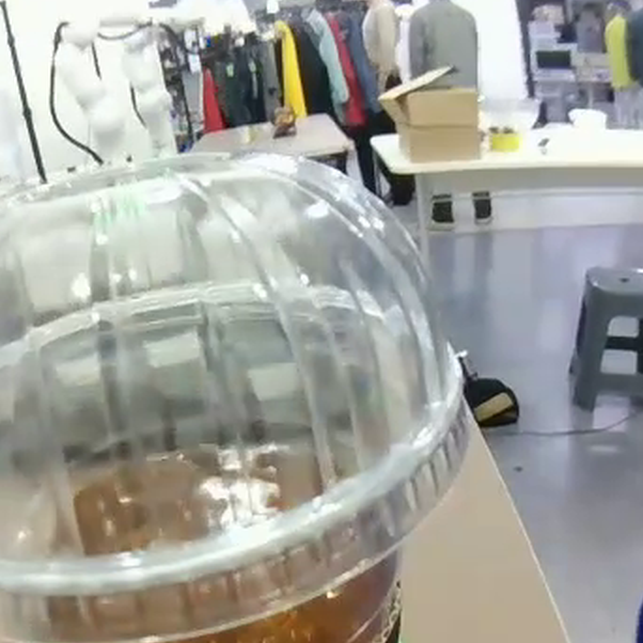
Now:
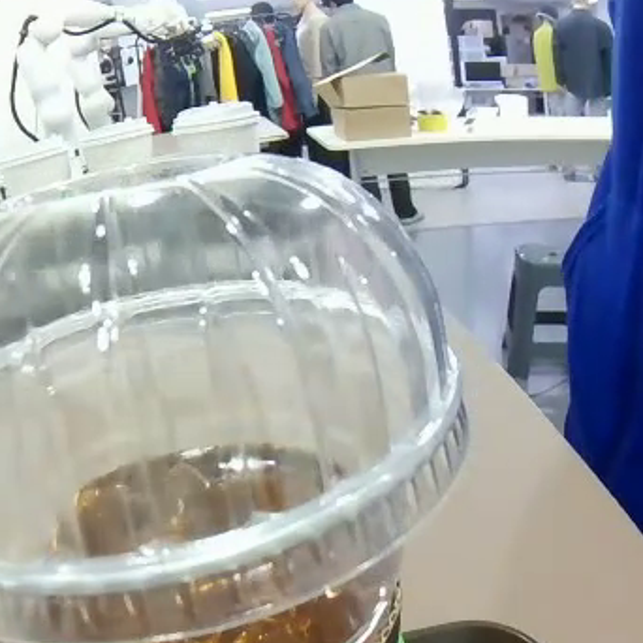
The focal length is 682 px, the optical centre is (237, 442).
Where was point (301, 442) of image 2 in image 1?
moved
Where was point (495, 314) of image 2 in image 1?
[562, 337]
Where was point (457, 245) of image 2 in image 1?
[526, 250]
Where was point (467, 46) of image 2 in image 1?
[537, 32]
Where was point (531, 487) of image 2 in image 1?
out of view
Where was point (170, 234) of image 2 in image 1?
moved
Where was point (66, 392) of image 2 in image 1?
moved
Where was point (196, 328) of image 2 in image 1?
moved
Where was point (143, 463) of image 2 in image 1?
moved
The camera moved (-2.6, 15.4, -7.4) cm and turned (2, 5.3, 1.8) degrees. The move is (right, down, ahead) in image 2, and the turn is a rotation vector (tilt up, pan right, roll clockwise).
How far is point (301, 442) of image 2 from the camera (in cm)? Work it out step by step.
In image 1: it moved, so can't triangulate
Estimated depth ≈ 8.4 cm
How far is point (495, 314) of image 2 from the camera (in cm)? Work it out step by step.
In image 1: (562, 337)
Lens distortion: too large to triangulate
Estimated depth ≈ 278.0 cm
